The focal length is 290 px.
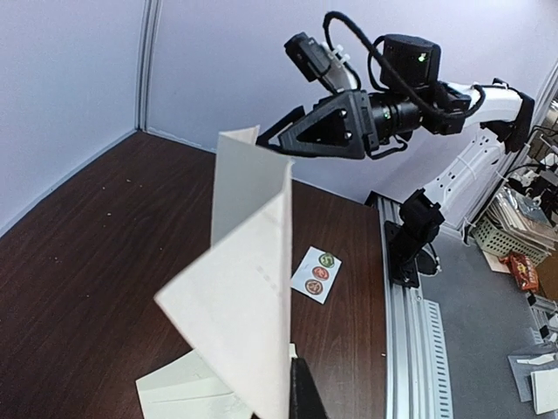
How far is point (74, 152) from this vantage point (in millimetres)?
546

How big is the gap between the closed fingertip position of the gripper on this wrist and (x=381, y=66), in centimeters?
30.8

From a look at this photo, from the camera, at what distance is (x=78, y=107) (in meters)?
0.510

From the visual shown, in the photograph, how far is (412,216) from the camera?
1.755 feet

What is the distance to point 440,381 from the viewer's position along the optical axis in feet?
1.280

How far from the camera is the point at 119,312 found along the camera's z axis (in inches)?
13.96

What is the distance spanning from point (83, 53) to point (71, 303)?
0.501 meters

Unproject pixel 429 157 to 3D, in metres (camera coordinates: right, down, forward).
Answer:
(0.374, -0.159, 0.698)

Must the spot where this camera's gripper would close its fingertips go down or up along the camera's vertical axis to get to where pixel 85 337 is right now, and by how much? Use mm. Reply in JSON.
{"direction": "down", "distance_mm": 106}

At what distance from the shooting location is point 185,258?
463 millimetres

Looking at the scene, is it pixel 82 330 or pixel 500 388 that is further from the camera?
pixel 500 388

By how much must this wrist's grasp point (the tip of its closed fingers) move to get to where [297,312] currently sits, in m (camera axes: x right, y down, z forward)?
(0.016, 0.094, 0.352)

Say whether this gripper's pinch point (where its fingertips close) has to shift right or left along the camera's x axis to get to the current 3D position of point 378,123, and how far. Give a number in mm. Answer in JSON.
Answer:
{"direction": "right", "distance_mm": 99}

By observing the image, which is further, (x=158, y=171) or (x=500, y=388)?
(x=158, y=171)

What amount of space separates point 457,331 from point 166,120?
0.904 meters

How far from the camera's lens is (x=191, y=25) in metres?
0.608

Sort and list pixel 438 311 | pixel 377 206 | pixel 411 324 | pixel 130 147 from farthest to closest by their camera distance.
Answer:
1. pixel 377 206
2. pixel 130 147
3. pixel 438 311
4. pixel 411 324

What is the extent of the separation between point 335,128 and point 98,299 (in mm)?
389

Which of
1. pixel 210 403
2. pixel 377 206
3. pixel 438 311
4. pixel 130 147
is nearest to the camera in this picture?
pixel 210 403

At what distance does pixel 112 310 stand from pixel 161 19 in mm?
706

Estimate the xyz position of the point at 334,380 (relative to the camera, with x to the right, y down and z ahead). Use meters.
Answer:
(0.067, 0.227, 0.368)

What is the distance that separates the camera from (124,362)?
305 millimetres

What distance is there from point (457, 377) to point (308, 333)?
0.284 meters

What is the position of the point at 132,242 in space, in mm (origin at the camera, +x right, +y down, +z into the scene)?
(-263, 41, 454)

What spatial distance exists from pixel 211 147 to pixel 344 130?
2.039 feet

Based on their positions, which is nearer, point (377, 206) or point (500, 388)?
point (500, 388)

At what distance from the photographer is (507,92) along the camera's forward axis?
377mm
